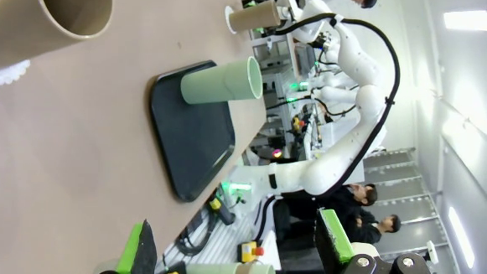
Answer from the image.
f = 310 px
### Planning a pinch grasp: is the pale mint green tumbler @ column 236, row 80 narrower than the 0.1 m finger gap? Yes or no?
Yes.

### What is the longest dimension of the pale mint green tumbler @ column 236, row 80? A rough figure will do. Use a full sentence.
A ruler laid along the pale mint green tumbler @ column 236, row 80 would read about 0.17 m.

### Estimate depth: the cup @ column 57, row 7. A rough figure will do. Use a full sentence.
Relative to the camera, the cup @ column 57, row 7 sits at a depth of 0.27 m.

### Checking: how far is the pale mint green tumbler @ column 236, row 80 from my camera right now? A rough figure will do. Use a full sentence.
The camera sees the pale mint green tumbler @ column 236, row 80 at a depth of 0.59 m.

